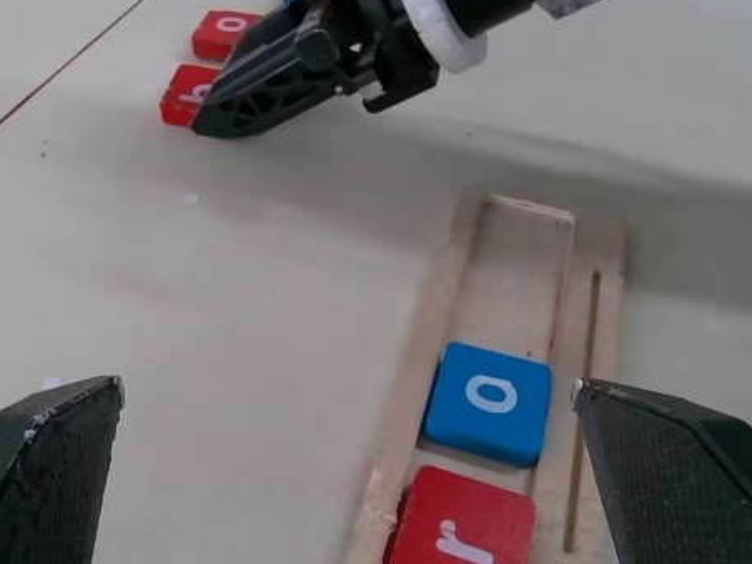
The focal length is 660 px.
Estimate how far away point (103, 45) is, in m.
0.30
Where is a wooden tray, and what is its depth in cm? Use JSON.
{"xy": [524, 283], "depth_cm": 21.5}
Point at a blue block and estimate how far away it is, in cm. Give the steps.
Position in the image: (491, 396)
Edge pixels: (434, 390), (547, 418)
Apparent size = sqrt((547 - 434)**2 + (418 - 390)**2) = 116 px
Physical size ~ 3.2 cm
Distance from the camera = focal length * physical size / apparent size = 660 * 3.2 / 116 = 18.2 cm
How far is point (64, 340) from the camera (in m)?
0.20
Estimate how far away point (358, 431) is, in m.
0.18
